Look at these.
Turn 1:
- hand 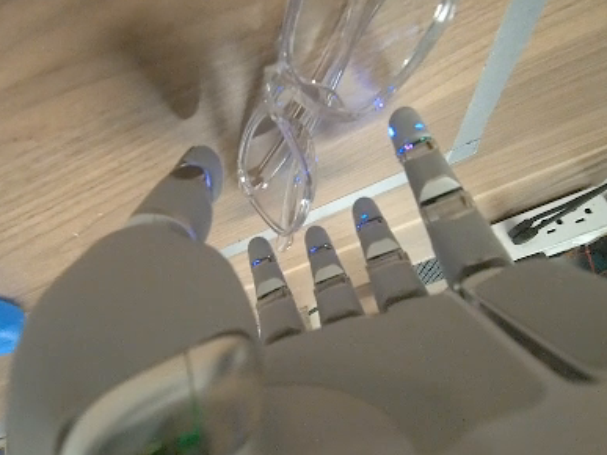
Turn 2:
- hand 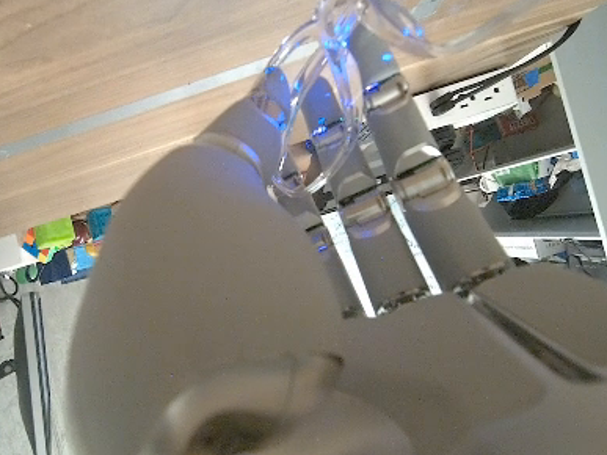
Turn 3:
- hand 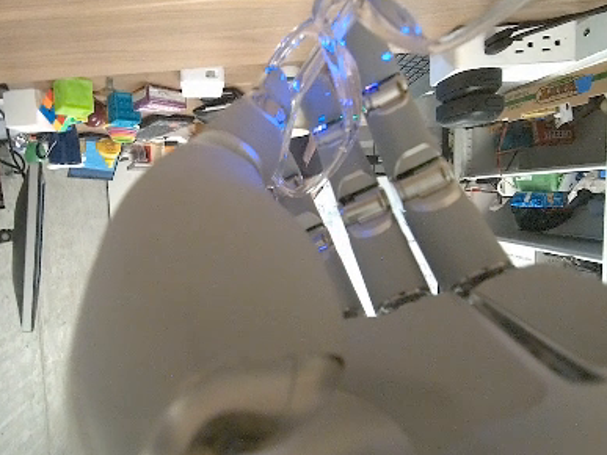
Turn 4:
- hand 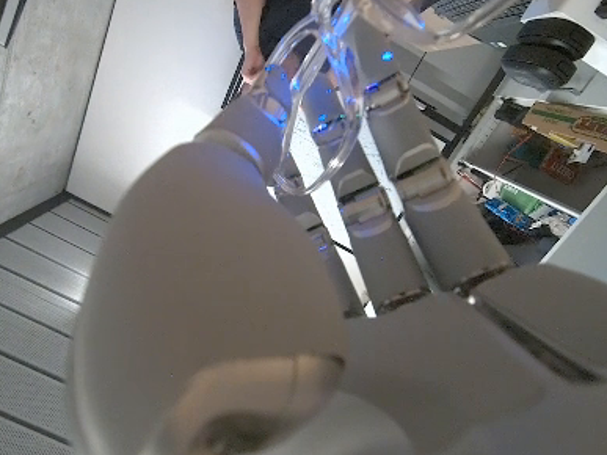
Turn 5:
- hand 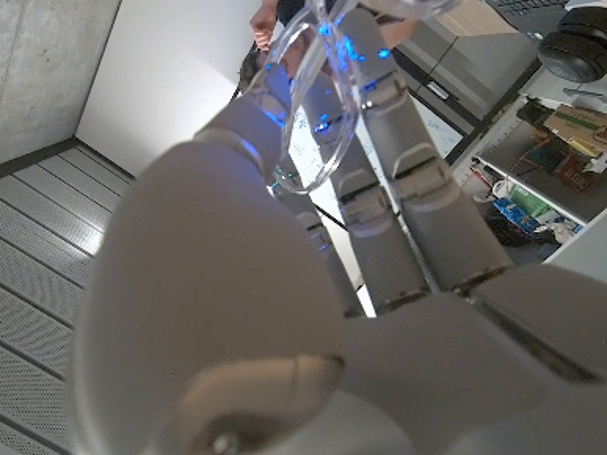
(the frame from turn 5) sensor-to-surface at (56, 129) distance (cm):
205.0
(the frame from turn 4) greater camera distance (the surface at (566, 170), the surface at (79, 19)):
surface at (566, 170)
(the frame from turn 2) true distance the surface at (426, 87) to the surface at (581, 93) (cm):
124.8
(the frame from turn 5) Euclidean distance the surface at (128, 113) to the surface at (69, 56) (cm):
49.4
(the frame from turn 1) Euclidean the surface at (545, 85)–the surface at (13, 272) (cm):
33.1
